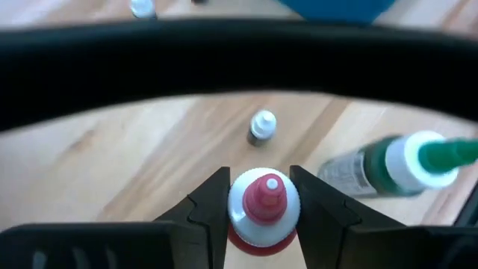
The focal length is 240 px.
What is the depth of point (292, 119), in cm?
21.6
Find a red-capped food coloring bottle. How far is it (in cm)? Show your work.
Pixel: (264, 202)
Opposite edges: (228, 211), (299, 211)
Apparent size = 299 − 228 = 71 px
Physical size ≈ 2.5 cm
Distance = focal length × physical size / apparent size = 240 × 2.5 / 71 = 8.5 cm
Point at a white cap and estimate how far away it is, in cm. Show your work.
Pixel: (412, 178)
Opposite edges: (411, 135), (428, 188)
Apparent size = √((428 − 411)² + (188 − 135)²) = 56 px
Physical size ≈ 2.6 cm
Distance = focal length × physical size / apparent size = 240 × 2.6 / 56 = 11.1 cm
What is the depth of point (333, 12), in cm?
21.6
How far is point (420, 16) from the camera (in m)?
0.25
